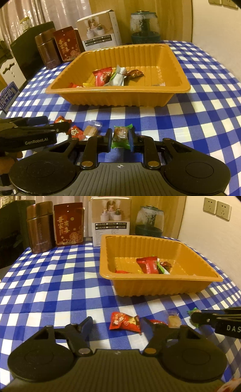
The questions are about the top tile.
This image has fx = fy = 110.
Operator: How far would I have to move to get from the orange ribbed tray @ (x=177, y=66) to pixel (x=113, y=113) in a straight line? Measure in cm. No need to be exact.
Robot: Around 15 cm.
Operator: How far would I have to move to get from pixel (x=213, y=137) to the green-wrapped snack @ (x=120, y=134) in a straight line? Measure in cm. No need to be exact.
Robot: Around 16 cm.
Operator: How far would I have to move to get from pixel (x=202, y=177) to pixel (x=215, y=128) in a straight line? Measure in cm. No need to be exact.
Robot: Around 17 cm.
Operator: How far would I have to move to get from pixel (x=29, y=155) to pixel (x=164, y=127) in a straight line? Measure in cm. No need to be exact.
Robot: Around 28 cm.
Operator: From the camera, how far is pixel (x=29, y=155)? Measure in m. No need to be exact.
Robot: Around 0.17 m.
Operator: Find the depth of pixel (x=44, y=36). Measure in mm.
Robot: Around 362 mm.
